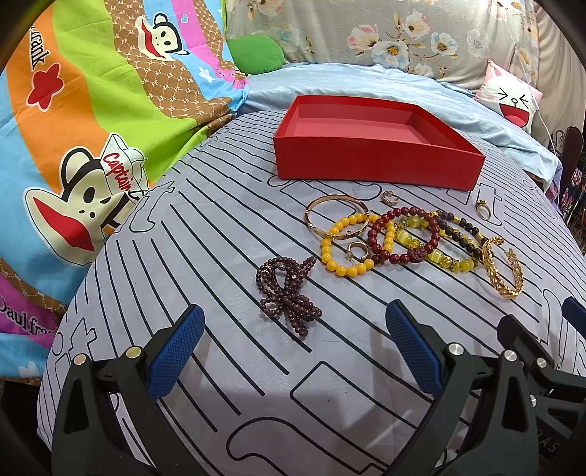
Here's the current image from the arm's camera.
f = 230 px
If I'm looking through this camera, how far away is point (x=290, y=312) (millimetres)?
133 mm.
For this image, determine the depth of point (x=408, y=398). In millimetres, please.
89 mm.
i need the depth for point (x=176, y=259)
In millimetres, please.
170 mm.
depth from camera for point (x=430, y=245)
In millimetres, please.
148 mm.
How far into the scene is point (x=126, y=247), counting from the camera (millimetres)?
182 mm.
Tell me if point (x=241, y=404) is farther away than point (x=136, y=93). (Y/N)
N.
